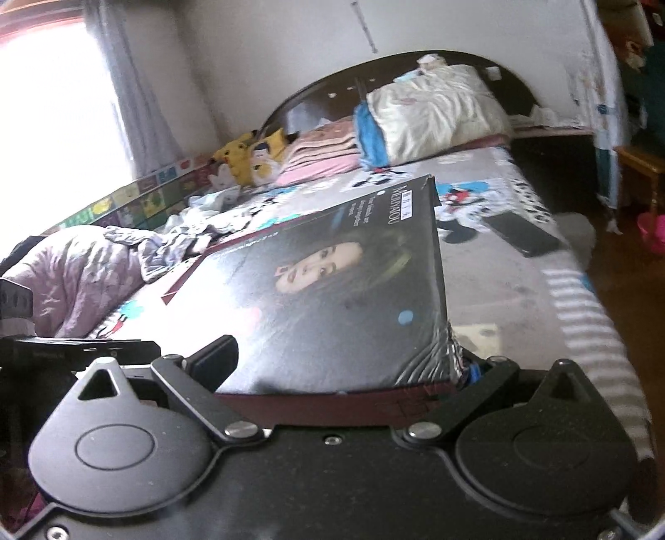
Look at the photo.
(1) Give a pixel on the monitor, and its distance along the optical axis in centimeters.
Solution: I don't see the monitor anywhere in the frame.
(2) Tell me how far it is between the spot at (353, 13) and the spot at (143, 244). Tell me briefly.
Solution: The distance from the spot at (353, 13) to the spot at (143, 244) is 174.4 centimetres.
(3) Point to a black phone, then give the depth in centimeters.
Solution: (524, 237), 43.8 centimetres
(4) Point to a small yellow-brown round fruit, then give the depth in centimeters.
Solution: I'd need a view that shows the small yellow-brown round fruit, and this one doesn't.
